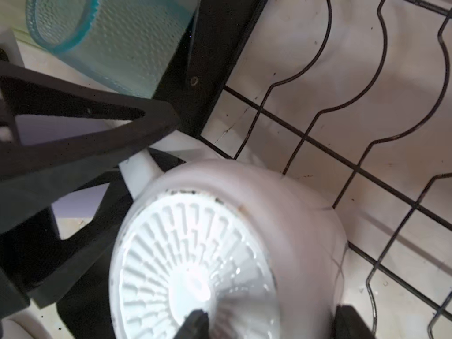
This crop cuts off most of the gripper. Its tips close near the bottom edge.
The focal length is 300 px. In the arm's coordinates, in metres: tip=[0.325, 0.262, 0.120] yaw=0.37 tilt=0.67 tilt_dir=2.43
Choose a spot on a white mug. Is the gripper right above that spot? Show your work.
White mug: at (196, 272)
Spot straight below the gripper: (269, 335)
Offset right in the image ≈ -0.023 m
Offset up in the image ≈ 0.018 m
Image right, in the arm's axes = (cos(yaw), sin(yaw)) = (cos(0.37), sin(0.37)) = (0.932, 0.362)
Image up, in the arm's axes = (-sin(yaw), cos(yaw)) = (-0.362, 0.932)
Move = offset right × image right + offset up × image up = -0.023 × (0.932, 0.362) + 0.018 × (-0.362, 0.932) = (-0.028, 0.008) m
Goal = tip + move = (0.325, 0.262) + (-0.028, 0.008) = (0.297, 0.270) m
Distance to move = √((-0.028)² + 0.008²) = 0.029 m
Lined up (within 0.02 m)? 0.029 ≥ 0.02, so no
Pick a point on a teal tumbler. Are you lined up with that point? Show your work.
Teal tumbler: at (104, 30)
Spot straight below the gripper: (269, 335)
Offset right in the image ≈ -0.104 m
Offset up in the image ≈ 0.125 m
Image right, in the arm's axes = (cos(yaw), sin(yaw)) = (cos(0.37), sin(0.37)) = (0.932, 0.362)
Image up, in the arm's axes = (-sin(yaw), cos(yaw)) = (-0.362, 0.932)
Move = offset right × image right + offset up × image up = -0.104 × (0.932, 0.362) + 0.125 × (-0.362, 0.932) = (-0.142, 0.079) m
Goal = tip + move = (0.325, 0.262) + (-0.142, 0.079) = (0.183, 0.341) m
Distance to move = √((-0.142)² + 0.079²) = 0.162 m
Lined up (within 0.02 m)? 0.162 ≥ 0.02, so no
